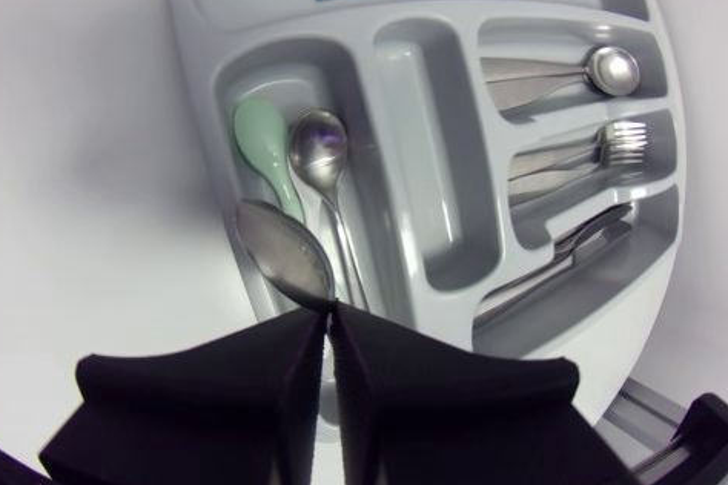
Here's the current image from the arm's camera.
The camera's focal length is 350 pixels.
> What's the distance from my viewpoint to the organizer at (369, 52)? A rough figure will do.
I'd estimate 0.13 meters.
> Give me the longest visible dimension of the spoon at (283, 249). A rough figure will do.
close to 0.04 meters
